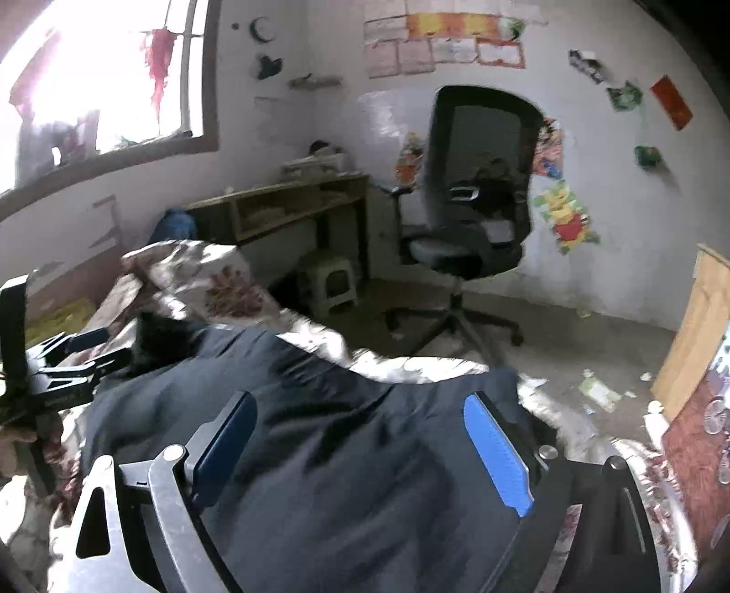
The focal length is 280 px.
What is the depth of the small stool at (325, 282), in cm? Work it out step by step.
True span: about 32.1 cm
Edge pixels: (298, 288), (354, 277)
Span in the image = sqrt((354 - 298)^2 + (288 - 277)^2) = 57 px
Depth = focal length * true span / span in the image = 280 * 32.1 / 57 = 157.7 cm
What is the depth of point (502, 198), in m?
0.746
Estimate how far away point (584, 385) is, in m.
0.900
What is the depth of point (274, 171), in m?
1.369
